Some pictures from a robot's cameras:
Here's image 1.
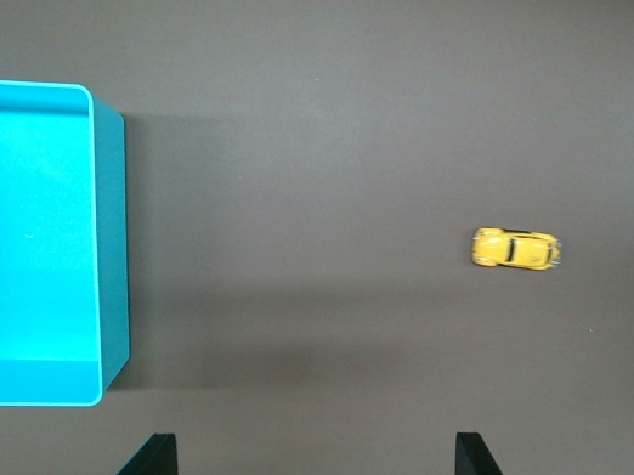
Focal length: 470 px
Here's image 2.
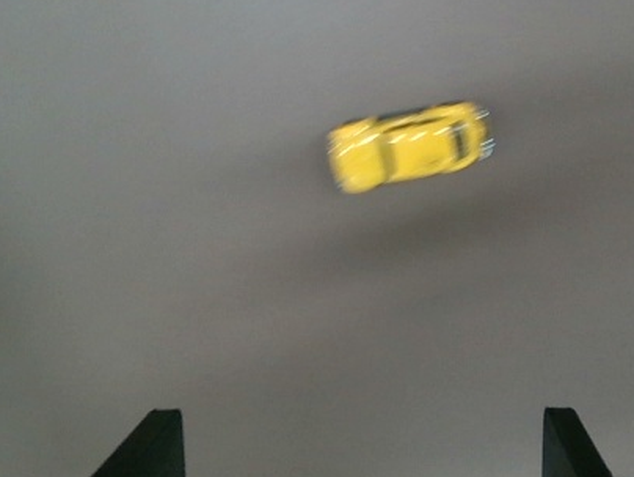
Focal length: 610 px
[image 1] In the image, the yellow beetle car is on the right.
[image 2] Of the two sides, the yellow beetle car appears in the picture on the right.
